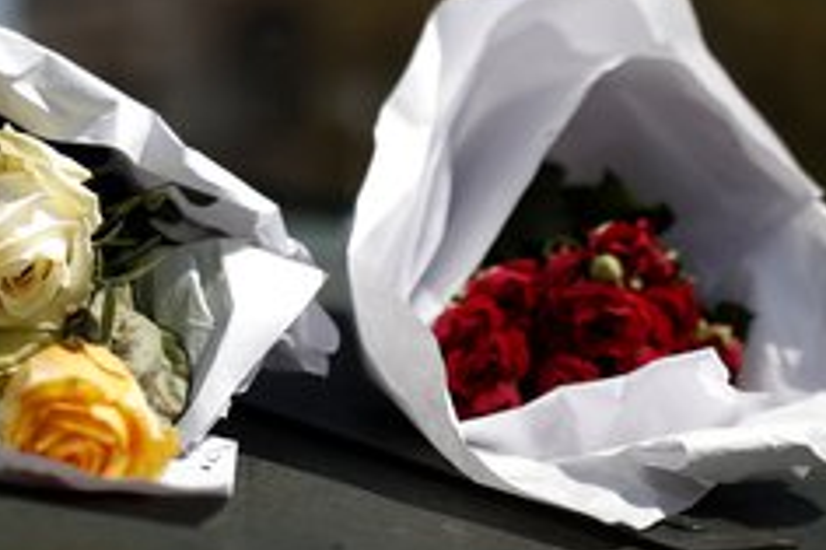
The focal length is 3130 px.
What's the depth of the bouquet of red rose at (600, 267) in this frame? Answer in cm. approx. 110.3 centimetres
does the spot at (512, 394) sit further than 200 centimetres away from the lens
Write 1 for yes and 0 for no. 0
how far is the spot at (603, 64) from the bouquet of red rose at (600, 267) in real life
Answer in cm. approx. 8.4 centimetres
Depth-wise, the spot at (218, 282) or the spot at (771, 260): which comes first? the spot at (218, 282)
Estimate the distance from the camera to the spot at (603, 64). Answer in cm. approx. 114.9 centimetres
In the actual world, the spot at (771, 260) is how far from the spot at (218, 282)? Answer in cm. approx. 26.3 centimetres
